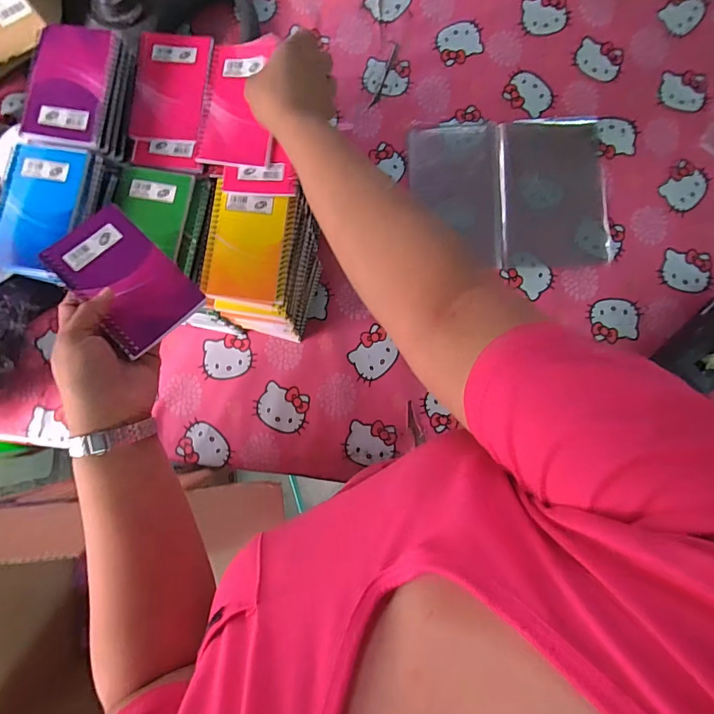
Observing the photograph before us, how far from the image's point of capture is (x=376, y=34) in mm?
705

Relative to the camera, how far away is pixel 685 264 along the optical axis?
66.9 cm

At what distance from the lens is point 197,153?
1.426ft

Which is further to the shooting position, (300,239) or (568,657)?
(300,239)

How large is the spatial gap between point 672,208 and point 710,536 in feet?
2.48

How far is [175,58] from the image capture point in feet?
1.54

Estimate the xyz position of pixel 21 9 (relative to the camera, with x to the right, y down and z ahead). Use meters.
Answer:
(-0.490, -0.506, 0.585)

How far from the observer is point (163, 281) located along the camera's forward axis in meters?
0.36

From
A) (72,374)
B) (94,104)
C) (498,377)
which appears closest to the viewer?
(498,377)

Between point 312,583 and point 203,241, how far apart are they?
36.5 centimetres

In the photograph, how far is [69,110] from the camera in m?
0.43

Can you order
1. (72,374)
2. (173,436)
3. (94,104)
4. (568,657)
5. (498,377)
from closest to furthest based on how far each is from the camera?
1. (568,657)
2. (498,377)
3. (72,374)
4. (94,104)
5. (173,436)

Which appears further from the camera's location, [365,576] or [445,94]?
[445,94]

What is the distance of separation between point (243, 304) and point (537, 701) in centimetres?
40.3

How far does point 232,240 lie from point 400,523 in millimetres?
341

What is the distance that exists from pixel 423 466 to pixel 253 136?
38.2 cm

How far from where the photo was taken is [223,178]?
1.440 ft

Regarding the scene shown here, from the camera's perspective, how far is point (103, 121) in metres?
0.43

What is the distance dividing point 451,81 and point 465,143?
0.377 feet

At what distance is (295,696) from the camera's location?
188 mm

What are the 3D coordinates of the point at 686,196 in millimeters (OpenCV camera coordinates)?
(545, -266, 671)

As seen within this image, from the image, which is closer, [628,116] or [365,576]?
[365,576]

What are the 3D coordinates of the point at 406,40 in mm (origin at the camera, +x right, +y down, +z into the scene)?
(85, -553, 705)
